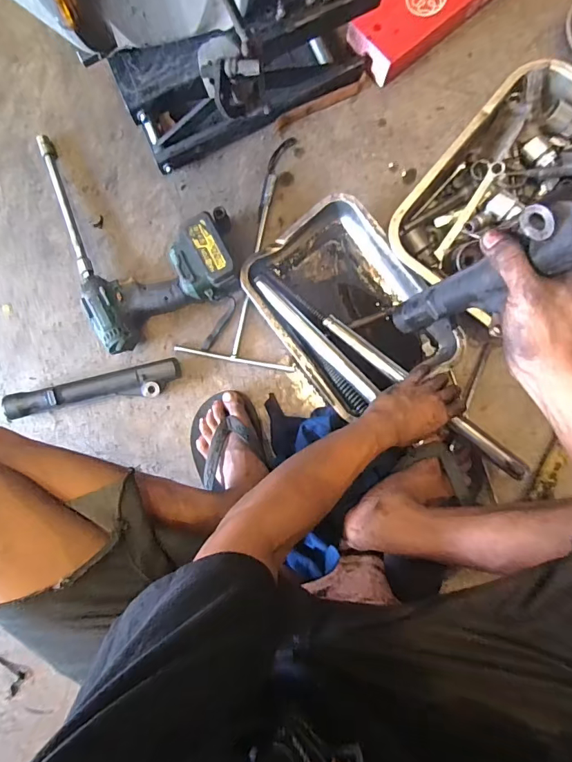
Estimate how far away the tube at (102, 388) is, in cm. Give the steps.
Edge pixels: (4, 413), (181, 373)
Actual span ≈ 29.8 cm
Apparent span = sqrt((181 - 4)^2 + (413 - 373)^2) = 181 px
Focal length ≈ 430 px
Depth = focal length * actual span / apparent span = 430 * 29.8 / 181 = 70.8 cm
